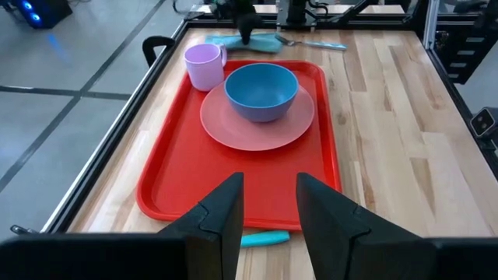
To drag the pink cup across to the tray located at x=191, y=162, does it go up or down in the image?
down

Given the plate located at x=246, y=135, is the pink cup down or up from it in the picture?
up

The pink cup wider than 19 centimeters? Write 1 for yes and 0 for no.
0

